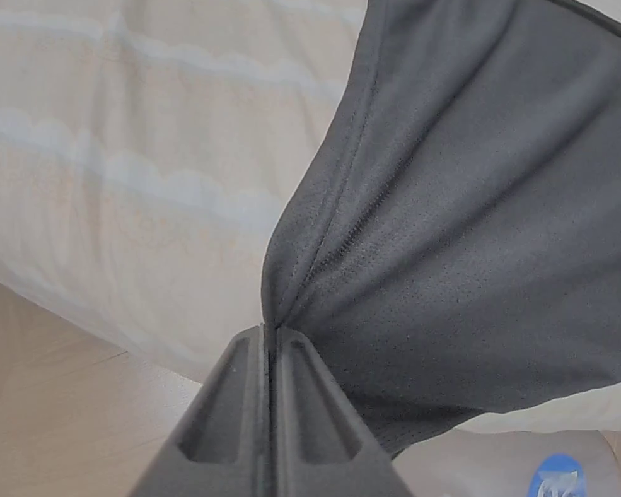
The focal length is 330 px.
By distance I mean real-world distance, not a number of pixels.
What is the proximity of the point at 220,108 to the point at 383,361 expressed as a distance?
0.409 ft

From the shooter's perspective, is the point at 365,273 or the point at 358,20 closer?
the point at 365,273

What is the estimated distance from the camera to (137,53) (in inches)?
5.22

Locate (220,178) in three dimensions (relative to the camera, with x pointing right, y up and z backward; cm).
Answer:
(-3.6, 2.7, -12.6)

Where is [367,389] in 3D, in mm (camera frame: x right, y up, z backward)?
(22, -53, -124)

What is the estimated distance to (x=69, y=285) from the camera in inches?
4.47

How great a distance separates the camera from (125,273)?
0.366 ft

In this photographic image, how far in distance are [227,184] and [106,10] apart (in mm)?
142

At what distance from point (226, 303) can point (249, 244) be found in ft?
0.076

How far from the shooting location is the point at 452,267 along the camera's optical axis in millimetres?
124

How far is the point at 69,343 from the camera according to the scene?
0.410 m

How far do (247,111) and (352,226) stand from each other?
0.230 feet

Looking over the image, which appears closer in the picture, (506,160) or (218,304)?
(218,304)

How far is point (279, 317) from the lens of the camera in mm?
111

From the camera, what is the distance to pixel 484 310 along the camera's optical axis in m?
0.122

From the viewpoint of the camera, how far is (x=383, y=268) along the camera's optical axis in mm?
119

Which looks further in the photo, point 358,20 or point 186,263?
point 358,20

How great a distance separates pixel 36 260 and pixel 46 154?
4.7 centimetres

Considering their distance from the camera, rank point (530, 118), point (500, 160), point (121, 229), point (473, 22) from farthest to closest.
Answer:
point (473, 22) > point (530, 118) > point (500, 160) > point (121, 229)

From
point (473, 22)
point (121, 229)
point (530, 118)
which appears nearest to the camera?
point (121, 229)

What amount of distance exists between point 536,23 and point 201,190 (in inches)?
12.54

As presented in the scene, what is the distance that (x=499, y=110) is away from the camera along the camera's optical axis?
6.47 inches

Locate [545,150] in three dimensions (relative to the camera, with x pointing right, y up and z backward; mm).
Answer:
(126, 45, -150)
